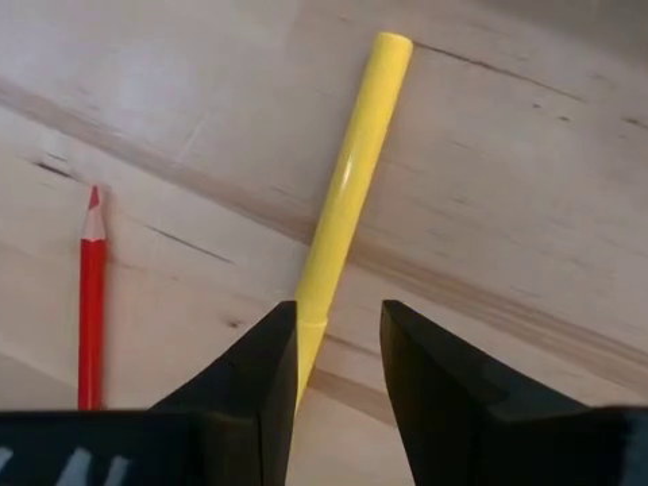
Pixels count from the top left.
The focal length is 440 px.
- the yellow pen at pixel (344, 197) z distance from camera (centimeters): 11.5
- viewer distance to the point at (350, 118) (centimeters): 11.5
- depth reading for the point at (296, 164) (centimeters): 12.0
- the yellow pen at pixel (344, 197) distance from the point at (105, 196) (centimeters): 7.5
